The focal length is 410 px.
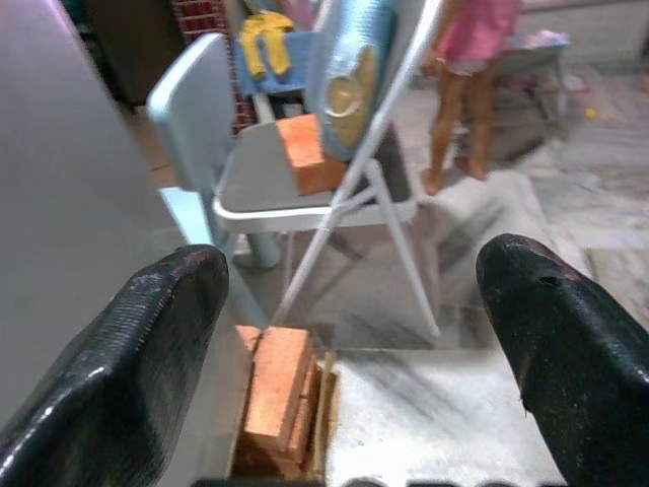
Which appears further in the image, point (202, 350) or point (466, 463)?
point (466, 463)

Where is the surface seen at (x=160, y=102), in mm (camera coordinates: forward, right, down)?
(596, -242, -202)

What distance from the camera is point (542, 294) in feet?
0.245

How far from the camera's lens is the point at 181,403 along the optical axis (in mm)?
76

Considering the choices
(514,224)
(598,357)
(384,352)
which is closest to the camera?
(598,357)

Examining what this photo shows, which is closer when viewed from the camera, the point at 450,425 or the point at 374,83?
the point at 374,83

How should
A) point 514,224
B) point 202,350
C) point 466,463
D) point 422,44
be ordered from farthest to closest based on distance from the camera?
1. point 514,224
2. point 466,463
3. point 422,44
4. point 202,350

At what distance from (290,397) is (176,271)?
2.179 feet

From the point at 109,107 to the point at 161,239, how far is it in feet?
0.502

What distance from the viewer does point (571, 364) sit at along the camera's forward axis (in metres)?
0.068

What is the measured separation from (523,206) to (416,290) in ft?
2.016

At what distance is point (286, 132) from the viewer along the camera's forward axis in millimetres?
807

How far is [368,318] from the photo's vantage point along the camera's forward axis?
102.0 centimetres

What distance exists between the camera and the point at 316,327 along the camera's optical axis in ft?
3.356

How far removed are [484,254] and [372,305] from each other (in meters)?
0.960

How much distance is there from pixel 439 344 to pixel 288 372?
391 millimetres

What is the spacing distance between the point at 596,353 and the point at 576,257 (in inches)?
46.19

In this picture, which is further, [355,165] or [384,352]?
[384,352]

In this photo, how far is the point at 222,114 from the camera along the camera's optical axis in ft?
2.814

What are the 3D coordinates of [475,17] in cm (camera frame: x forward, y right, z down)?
(98.7, 35.1, -53.9)

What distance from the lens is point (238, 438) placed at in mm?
678

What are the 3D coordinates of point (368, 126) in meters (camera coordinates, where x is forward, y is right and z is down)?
(0.603, 0.058, -0.170)

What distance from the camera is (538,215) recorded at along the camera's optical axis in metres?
1.205
